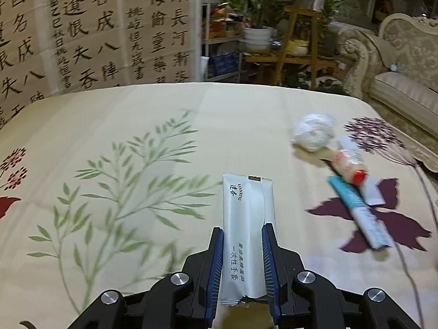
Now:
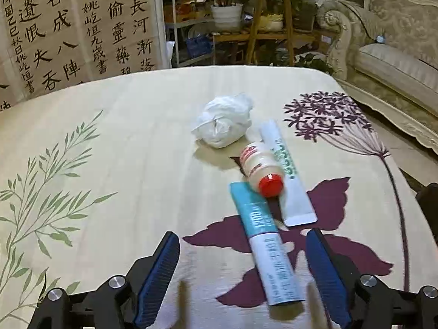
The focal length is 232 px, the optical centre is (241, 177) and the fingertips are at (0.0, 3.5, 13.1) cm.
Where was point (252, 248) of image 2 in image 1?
[353, 217]
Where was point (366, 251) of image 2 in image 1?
[413, 223]
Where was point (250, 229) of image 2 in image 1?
[350, 205]
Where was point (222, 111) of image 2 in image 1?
[319, 125]
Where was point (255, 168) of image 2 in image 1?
[348, 166]
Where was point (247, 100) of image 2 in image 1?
[331, 118]
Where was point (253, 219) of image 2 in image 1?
[351, 198]
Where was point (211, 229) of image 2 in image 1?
[325, 205]
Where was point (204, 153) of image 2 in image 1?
[301, 154]
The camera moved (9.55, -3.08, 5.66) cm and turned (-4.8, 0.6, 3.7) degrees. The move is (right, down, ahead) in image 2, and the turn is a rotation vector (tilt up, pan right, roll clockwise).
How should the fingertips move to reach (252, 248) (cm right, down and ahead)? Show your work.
Match in image 1: (353, 217)
Lens distortion: too large to triangulate
Depth ≈ 13.8 cm
Right of the camera ≈ 0.6 cm
Down from the camera ≈ 4.4 cm
Offset = (right, down, depth) - fingertips = (0.6, 4.4, 13.8) - (0.0, 3.5, 13.1) = (0.6, 0.9, 0.7) cm
Between the fingers? maybe
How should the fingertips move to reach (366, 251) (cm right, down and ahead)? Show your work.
Match in image 1: (413, 223)
Lens distortion: large, but it has little effect on this depth
Corrected for the turn = (413, 223) rotated by (4.8, -0.6, -3.7) degrees = (409, 192)
Shift in y = 192 - 251 = -59 px
Pixels from centre = 192 - 177 = 15 px
Depth = (focal length × move down - pixels from centre × move ahead) / shift = (232 × (-3.08) - 15 × 5.66) / (-59) = (-714.56 - 84.9) / (-59) = -799.46 / (-59) = 13.6 cm
Right of the camera ≈ 8.4 cm
Down from the camera ≈ 5.1 cm
Offset = (right, down, depth) - fingertips = (8.4, 5.1, 13.6) - (0.0, 3.5, 13.1) = (8.4, 1.6, 0.5) cm
Between the fingers? no
